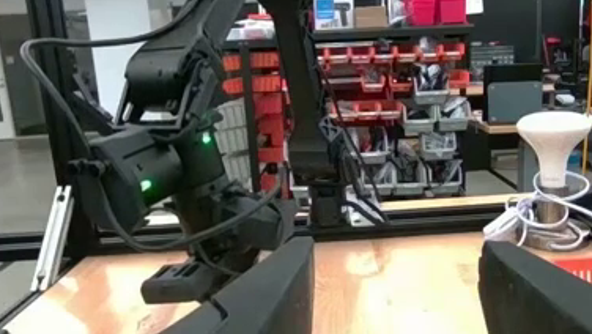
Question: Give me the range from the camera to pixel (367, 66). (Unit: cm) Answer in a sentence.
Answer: From the viewpoint of this photo, pixel (367, 66) is 226.5cm away.

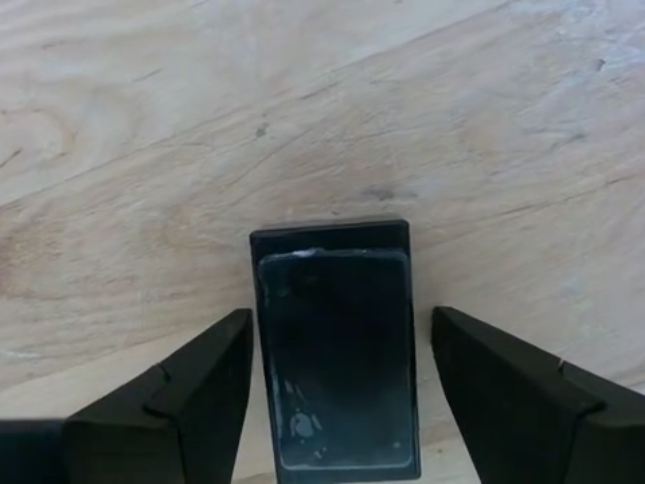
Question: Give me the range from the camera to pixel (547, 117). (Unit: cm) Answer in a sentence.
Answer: From the viewpoint of this photo, pixel (547, 117) is 9.9cm away.

